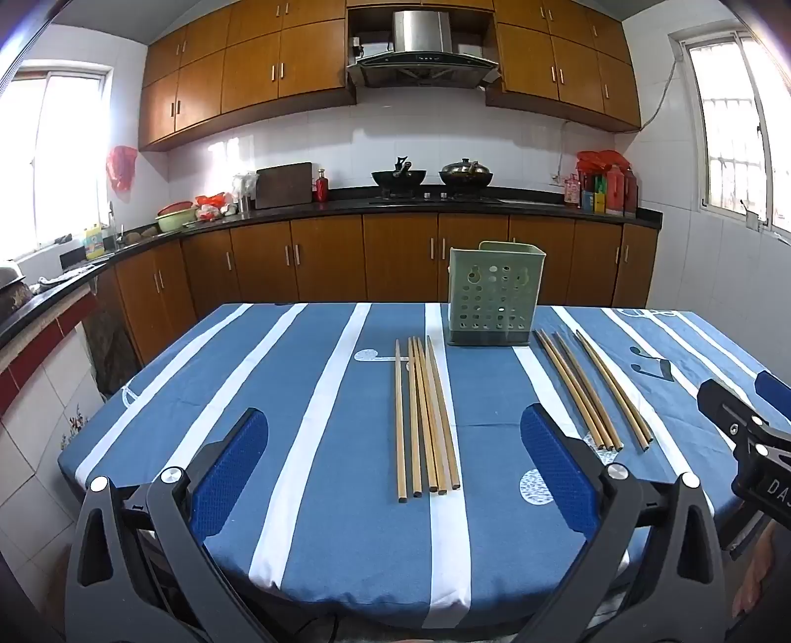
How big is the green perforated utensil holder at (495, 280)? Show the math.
Actual size ≈ 15.6 cm
Opposite edges: (495, 345), (497, 241)
Apparent size = √((497 - 495)² + (345 - 241)²) = 104 px
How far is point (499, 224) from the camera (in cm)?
146.6
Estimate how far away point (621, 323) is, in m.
0.494
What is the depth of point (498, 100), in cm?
151.2
